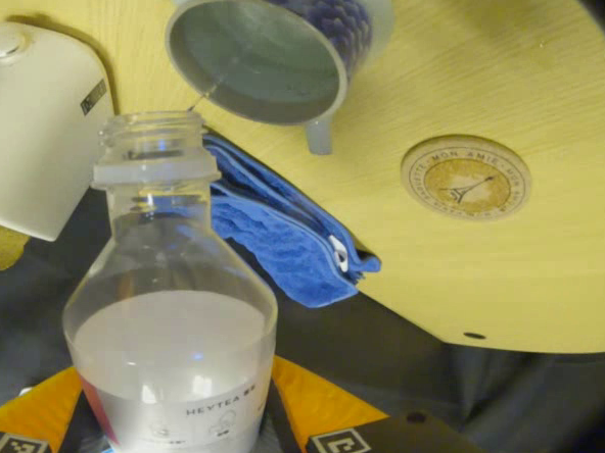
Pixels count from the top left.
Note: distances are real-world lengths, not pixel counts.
Question: What's the straight distance from point 180,428 over to point 304,331?
Answer: 51.4 centimeters

Question: How far is point 358,314 to point 182,163?
Answer: 63.2 centimeters

Question: Need to know if point 358,314 is further from the camera than point 36,174. Write 1 for yes and 0 for no.
Answer: 1

Question: Give the depth of point 180,428 relative to the camera.
Answer: 7.2 centimeters

Question: Along the viewing direction, how far away is point 182,163?
Answer: 8.0 centimeters

